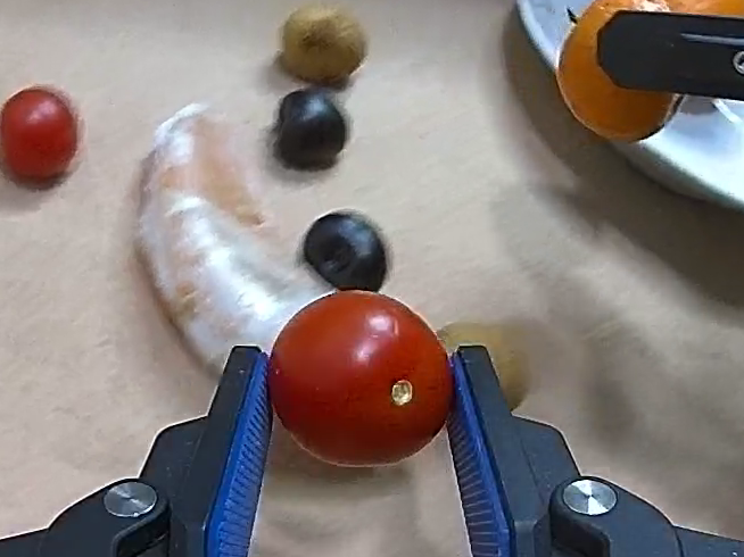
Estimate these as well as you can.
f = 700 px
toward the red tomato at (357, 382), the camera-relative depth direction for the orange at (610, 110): closer
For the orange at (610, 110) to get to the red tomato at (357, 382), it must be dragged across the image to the left.
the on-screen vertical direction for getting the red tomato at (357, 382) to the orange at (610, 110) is up
